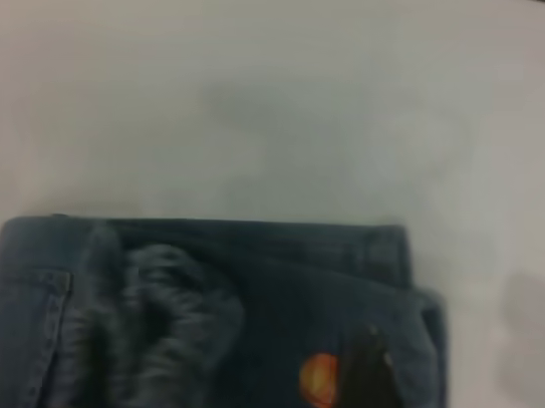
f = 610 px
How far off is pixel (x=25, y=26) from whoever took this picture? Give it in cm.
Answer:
43.8 centimetres.
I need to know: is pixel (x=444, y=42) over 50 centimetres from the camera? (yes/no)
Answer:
No.
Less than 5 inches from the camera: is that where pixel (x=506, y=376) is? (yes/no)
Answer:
No.
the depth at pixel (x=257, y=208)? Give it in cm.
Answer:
33.9 centimetres.
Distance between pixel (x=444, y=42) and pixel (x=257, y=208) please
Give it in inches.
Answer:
5.1 inches.
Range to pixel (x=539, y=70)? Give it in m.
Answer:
0.293 metres.
